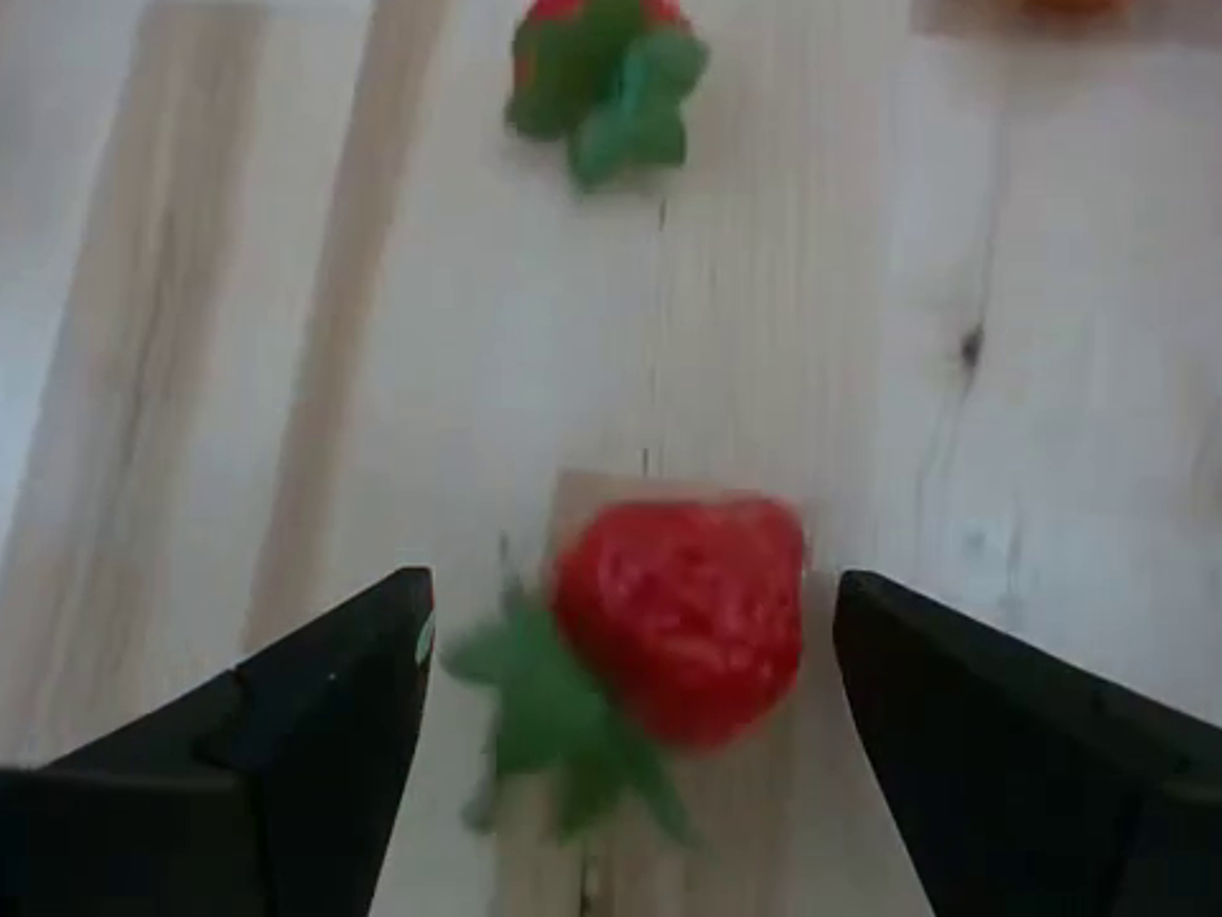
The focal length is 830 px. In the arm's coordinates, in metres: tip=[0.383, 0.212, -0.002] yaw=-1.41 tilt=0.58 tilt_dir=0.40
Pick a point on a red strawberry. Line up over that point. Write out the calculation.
Red strawberry: at (678, 571)
Spot straight below the gripper: (638, 601)
Offset right in the image ~ 0.006 m
Offset up in the image ~ 0.003 m
Image right, in the arm's axes = (cos(yaw), sin(yaw)) = (cos(-1.41), sin(-1.41)) = (0.160, -0.987)
Image up, in the arm's axes = (-sin(yaw), cos(yaw)) = (0.987, 0.160)
Move = offset right * image right + offset up * image up = 0.006 * (0.160, -0.987) + 0.003 * (0.987, 0.160) = (0.004, -0.005) m
Target = tip + move = (0.383, 0.212) + (0.004, -0.005) = (0.387, 0.207) m
Length of the move = sqrt(0.004**2 + (-0.005)**2) = 0.006 m
Lined up before the move (within 0.02 m)? 0.006 < 0.02, so yes
